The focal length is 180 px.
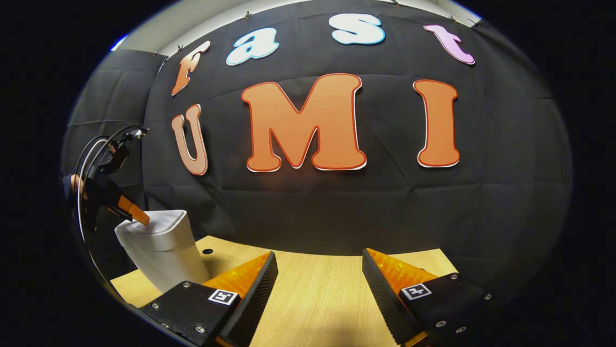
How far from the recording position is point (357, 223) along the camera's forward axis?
0.49 meters

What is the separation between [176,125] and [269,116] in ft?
1.55

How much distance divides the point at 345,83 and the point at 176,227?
57.1cm

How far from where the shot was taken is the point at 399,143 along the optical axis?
0.40 m

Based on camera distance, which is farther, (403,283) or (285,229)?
(285,229)

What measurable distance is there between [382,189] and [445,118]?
301 millimetres

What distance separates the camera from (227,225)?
63.0 cm

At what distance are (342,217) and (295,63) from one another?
1.795ft

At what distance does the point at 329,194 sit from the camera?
18.82 inches

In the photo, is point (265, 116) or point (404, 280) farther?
point (265, 116)

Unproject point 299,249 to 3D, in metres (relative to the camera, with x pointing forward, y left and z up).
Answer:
(0.578, 0.032, -0.316)

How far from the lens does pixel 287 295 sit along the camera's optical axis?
36.1 centimetres

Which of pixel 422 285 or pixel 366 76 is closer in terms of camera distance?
pixel 422 285

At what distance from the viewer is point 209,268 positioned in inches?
17.65

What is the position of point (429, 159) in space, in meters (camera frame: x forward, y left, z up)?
(0.384, -0.328, 0.044)

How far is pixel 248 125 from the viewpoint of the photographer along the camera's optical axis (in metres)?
0.49

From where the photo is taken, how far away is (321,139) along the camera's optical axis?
1.430ft
